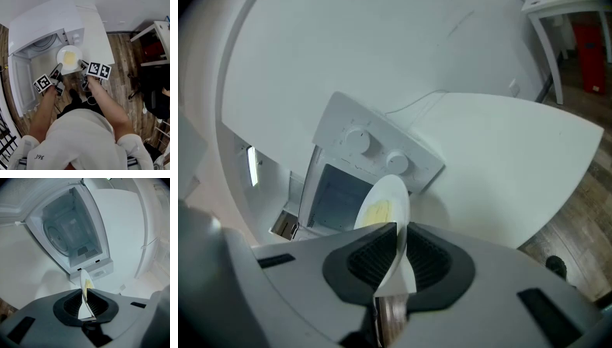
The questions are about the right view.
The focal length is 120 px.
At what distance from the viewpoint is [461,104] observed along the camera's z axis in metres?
0.295

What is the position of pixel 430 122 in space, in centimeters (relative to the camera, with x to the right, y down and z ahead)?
(13.1, -19.6, 40.7)

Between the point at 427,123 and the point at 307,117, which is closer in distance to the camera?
the point at 427,123

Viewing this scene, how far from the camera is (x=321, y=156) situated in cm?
22.8

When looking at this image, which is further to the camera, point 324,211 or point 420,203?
point 324,211

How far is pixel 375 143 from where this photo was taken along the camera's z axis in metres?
0.195

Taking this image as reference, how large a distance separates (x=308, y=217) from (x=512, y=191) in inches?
19.85

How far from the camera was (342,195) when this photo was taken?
59.1 centimetres

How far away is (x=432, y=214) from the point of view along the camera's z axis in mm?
244

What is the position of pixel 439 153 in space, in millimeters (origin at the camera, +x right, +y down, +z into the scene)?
(120, -54, 303)

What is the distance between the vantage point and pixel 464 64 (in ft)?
1.327

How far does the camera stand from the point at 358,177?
27.1 cm

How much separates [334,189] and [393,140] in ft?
1.670

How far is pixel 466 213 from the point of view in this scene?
0.582 feet

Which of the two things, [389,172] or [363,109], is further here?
[389,172]

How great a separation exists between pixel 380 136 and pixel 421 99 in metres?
0.477

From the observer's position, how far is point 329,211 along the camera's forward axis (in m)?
0.481

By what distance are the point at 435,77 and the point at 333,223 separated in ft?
2.677

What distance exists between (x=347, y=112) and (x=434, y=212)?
0.250 meters

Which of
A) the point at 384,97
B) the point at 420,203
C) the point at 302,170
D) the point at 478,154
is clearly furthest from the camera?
the point at 302,170

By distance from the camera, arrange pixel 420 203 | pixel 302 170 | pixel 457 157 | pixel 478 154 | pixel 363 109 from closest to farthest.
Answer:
1. pixel 363 109
2. pixel 478 154
3. pixel 457 157
4. pixel 420 203
5. pixel 302 170

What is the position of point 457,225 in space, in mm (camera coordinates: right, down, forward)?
(108, 92, 181)

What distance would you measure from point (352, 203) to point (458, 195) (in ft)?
1.742
